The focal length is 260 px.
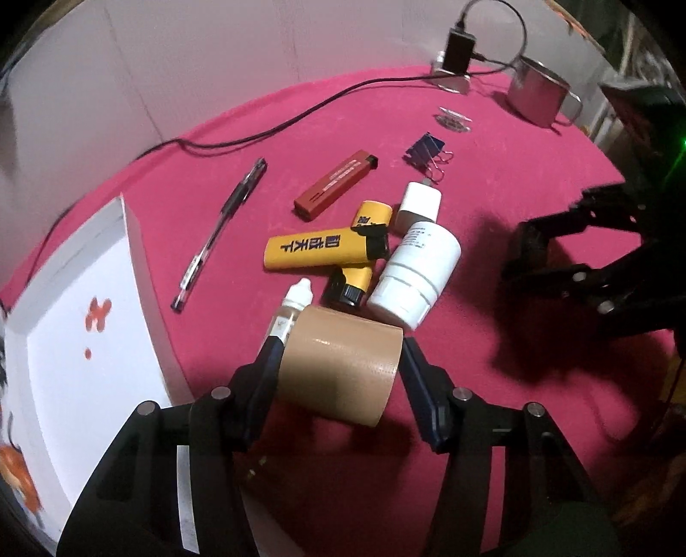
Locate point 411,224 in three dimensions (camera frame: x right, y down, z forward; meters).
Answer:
(0.049, -0.038, 0.172)

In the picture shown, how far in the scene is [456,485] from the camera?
0.042 metres

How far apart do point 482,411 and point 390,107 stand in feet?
1.000

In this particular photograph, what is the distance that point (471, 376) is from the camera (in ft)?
0.479

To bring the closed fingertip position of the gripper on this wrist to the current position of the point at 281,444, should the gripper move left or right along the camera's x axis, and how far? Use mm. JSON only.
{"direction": "left", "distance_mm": 34}

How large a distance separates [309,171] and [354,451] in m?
0.212

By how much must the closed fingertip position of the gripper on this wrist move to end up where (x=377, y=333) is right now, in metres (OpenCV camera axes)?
(0.017, -0.012, -0.017)

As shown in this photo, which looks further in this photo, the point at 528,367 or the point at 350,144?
the point at 350,144

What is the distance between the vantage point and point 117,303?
16.2cm

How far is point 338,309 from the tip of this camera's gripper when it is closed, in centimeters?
3.8

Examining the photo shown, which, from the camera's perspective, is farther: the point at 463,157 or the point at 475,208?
the point at 463,157

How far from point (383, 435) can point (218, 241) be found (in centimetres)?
17.5

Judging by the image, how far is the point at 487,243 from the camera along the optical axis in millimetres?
184

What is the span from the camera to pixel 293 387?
4.17 inches

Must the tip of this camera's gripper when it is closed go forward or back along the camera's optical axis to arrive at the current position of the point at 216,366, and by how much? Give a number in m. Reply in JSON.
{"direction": "forward", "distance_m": 0.019}

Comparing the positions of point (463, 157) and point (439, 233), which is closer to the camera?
point (439, 233)

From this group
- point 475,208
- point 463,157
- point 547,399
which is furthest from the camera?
point 463,157

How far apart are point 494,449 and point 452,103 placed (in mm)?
369

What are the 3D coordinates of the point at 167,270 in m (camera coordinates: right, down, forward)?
(-0.134, -0.008, 0.176)

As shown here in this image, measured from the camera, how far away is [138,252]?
16.2 centimetres

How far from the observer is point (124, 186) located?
0.216 metres

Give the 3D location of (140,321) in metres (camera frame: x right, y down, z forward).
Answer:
(-0.150, 0.031, 0.157)

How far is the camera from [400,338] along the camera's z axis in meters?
0.111

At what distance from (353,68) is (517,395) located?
0.423 meters

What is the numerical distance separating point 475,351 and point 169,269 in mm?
230

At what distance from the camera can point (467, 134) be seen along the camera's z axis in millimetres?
237

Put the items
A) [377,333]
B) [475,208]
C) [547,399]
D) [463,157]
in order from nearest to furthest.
[377,333] → [547,399] → [475,208] → [463,157]
